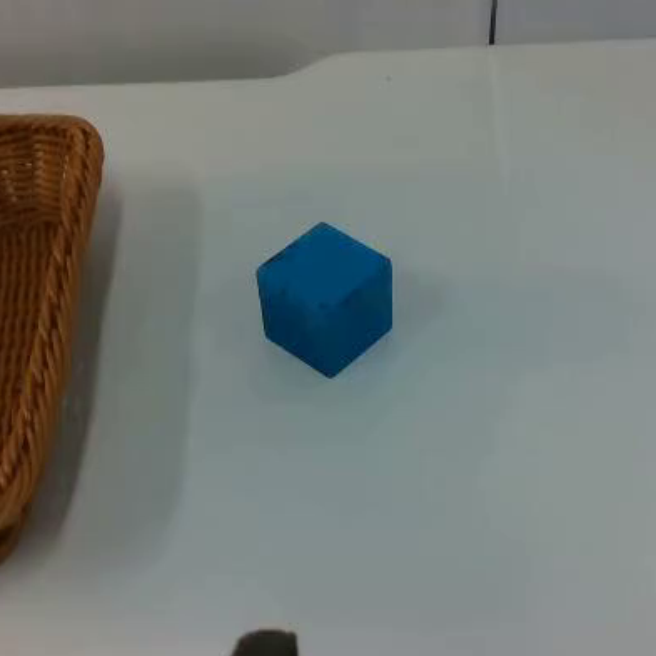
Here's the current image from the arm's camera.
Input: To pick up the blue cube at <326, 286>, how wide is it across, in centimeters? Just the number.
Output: 7.4
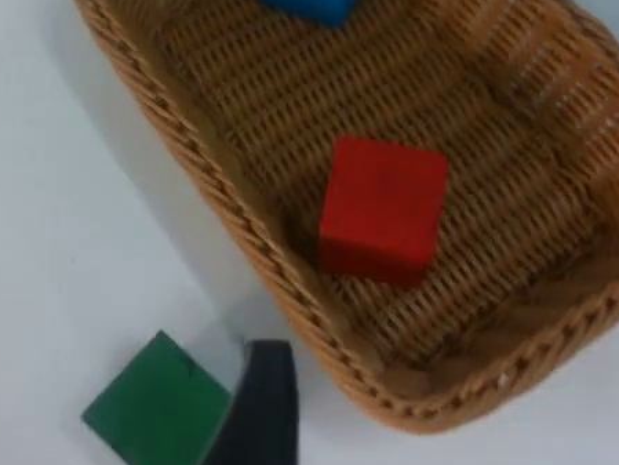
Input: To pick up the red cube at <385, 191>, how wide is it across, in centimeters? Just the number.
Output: 4.8
